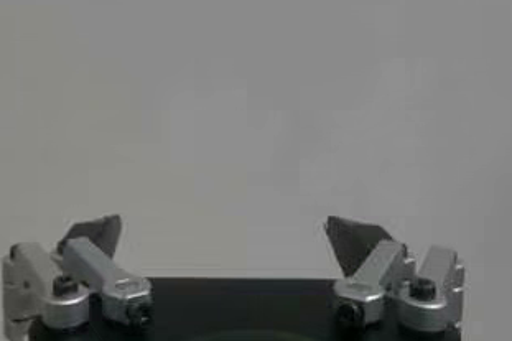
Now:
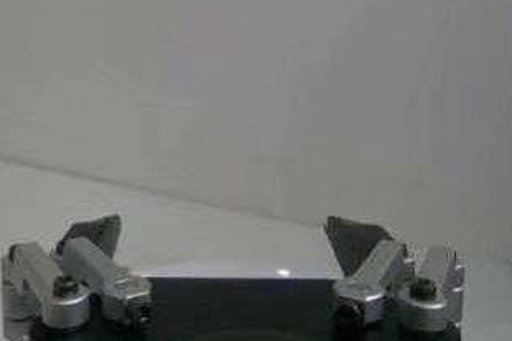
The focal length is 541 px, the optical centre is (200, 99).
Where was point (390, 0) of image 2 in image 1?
[502, 199]
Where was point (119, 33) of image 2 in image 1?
[212, 252]
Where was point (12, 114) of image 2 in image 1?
hidden
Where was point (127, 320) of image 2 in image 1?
on the gripper
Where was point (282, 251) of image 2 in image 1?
out of view
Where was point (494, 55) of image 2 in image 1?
out of view
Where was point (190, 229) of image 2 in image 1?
out of view
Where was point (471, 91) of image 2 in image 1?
out of view
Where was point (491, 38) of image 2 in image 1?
out of view
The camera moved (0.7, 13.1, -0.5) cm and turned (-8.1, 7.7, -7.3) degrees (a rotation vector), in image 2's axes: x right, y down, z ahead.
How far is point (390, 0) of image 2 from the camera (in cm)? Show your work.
Match in image 1: (502, 199)
Lens distortion: small
Corrected for the turn = (502, 199) rotated by (8.1, -7.7, 7.3) degrees = (399, 148)
Parallax in y = 148 - 0 = 148 px
Pixels from centre = 148 - 99 = 49 px
Depth = (focal length * move down - pixels from centre * move ahead) / parallax = (541 * 13.1 - 49 * (-0.5)) / 148 = (7087.1 - (-24.5)) / 148 = 7111.6 / 148 = 48.1 cm
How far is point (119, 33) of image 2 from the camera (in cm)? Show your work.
Match in image 1: (212, 252)
Lens distortion: small
Corrected for the turn = (212, 252) rotated by (8.1, -7.7, 7.3) degrees = (125, 169)
Parallax in y = 169 - 33 = 136 px
Pixels from centre = 169 - 99 = 70 px
Depth = (focal length * move down - pixels from centre * move ahead) / parallax = (541 * 13.1 - 70 * (-0.5)) / 136 = (7087.1 - (-35)) / 136 = 7122.1 / 136 = 52.4 cm
